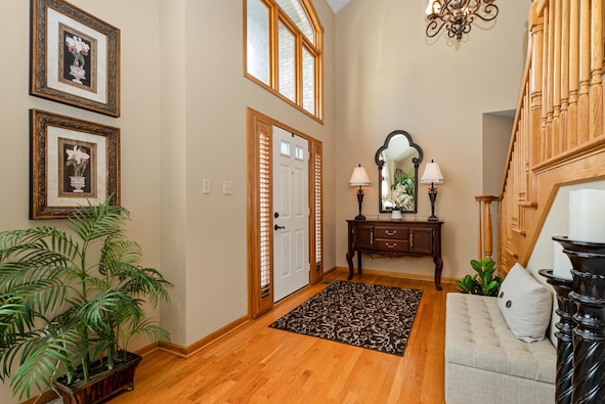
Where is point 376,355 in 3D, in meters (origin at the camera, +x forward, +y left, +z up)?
(2.24, -0.56, -1.16)

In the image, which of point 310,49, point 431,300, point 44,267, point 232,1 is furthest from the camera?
point 310,49

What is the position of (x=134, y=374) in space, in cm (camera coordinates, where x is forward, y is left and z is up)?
(199, 110, -114)

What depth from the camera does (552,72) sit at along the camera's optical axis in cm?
156

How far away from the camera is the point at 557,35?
4.74 ft

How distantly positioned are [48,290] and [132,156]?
106cm

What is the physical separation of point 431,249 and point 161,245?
3.23m

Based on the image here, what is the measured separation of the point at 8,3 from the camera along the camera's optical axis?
5.42ft

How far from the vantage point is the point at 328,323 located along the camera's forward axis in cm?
283

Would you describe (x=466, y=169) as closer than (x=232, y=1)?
No

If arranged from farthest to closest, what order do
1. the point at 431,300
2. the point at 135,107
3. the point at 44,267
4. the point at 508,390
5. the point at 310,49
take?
the point at 310,49 → the point at 431,300 → the point at 135,107 → the point at 44,267 → the point at 508,390

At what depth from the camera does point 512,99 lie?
381 cm

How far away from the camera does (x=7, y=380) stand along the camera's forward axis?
5.47ft

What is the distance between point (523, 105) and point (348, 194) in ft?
9.65

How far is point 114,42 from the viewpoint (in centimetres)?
212

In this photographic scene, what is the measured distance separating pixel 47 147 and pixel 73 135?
0.17 meters

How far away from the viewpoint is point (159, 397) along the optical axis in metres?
1.83

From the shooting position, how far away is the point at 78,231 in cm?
181

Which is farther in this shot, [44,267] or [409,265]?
[409,265]

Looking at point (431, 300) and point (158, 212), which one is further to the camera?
point (431, 300)

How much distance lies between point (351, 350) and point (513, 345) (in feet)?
3.81

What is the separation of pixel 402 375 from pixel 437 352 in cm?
47

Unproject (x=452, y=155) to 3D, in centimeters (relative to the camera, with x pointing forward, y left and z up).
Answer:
(414, -212, 65)
